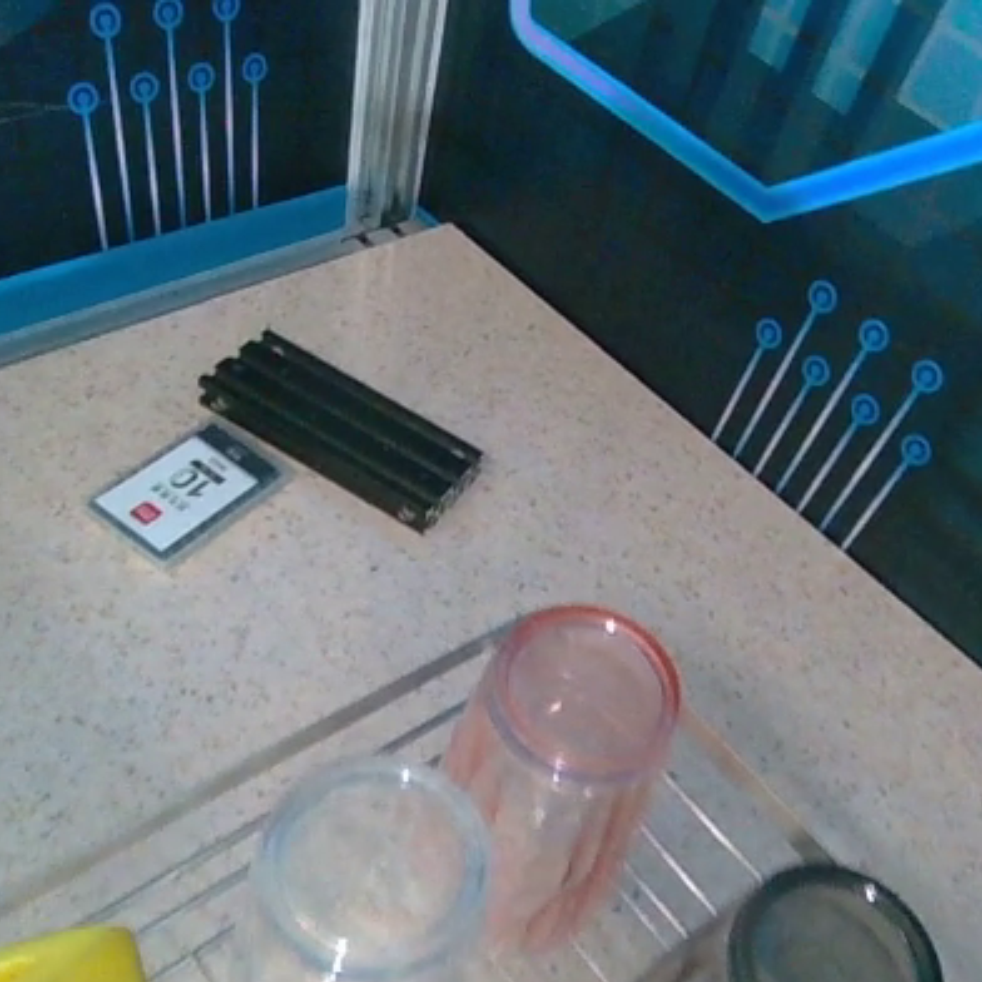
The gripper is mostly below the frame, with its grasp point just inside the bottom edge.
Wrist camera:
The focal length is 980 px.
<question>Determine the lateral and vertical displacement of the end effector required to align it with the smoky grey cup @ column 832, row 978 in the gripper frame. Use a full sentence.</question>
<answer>Aligning the claw with the smoky grey cup @ column 832, row 978 in the tool frame takes 66 mm to the right and 130 mm down.</answer>
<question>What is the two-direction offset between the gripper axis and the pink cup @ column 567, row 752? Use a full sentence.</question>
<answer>The sideways and vertical offset from the gripper's axis to the pink cup @ column 567, row 752 is 4 mm to the left and 90 mm down.</answer>
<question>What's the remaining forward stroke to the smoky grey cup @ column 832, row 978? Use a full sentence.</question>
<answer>The gripper's remaining advance to be level with the smoky grey cup @ column 832, row 978 is 121 mm.</answer>
